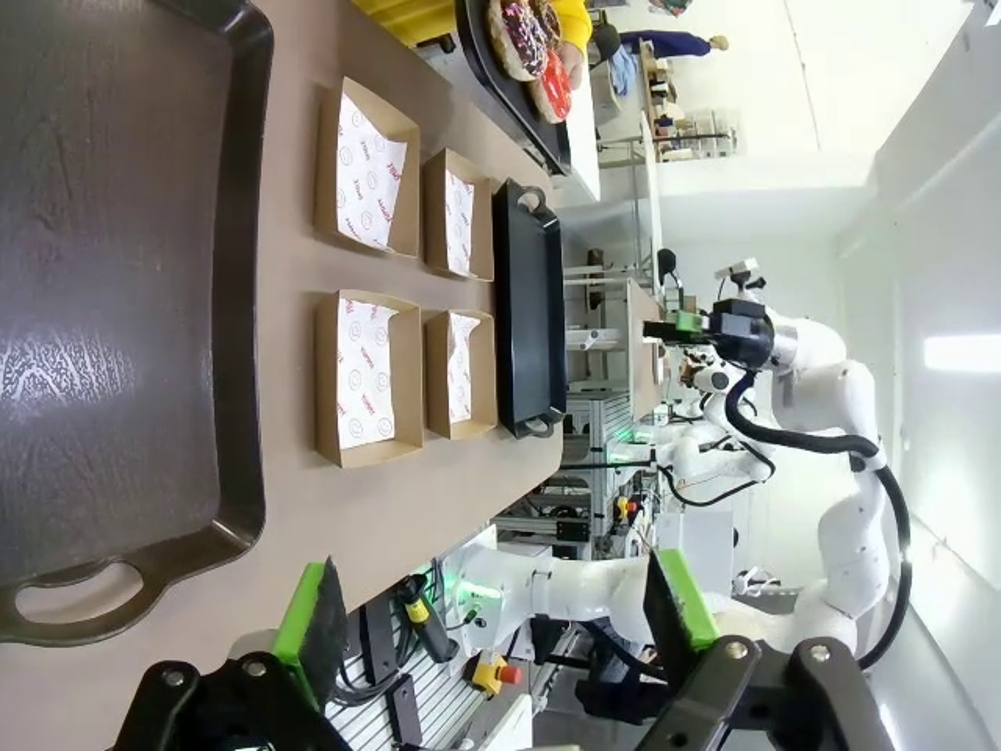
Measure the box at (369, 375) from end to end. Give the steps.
True size ~ 15.7 cm
Edge pixels: (369, 293), (369, 463)
Apparent size = 463 - 293 = 170 px
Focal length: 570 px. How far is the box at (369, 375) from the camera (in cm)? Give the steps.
Depth = focal length * true size / apparent size = 570 * 15.7 / 170 = 52.6 cm
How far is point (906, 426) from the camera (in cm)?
304.0
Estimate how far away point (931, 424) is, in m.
2.699
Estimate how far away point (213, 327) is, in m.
0.344
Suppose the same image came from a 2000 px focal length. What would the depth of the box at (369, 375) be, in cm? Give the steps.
Depth = focal length * true size / apparent size = 2000 * 15.7 / 170 = 184.7 cm
